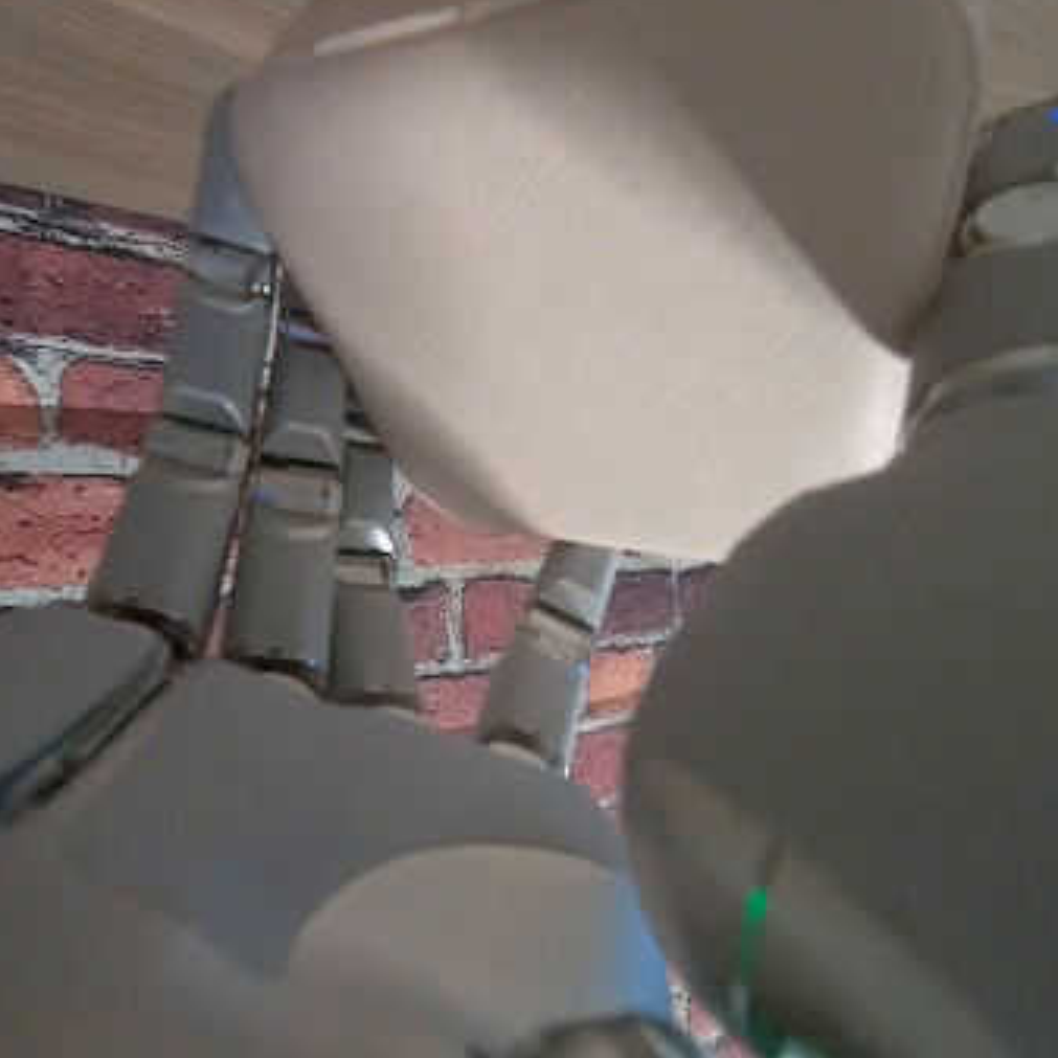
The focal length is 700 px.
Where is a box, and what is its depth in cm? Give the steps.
Position in the image: (613, 240)
Endpoints: (280, 257), (943, 257)
Apparent size = 943 - 280 = 663 px
True size ≈ 8.8 cm
Depth = focal length · true size / apparent size = 700 · 8.8 / 663 = 9.3 cm
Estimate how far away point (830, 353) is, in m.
0.088
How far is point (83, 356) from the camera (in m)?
0.421
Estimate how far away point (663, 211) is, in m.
0.084
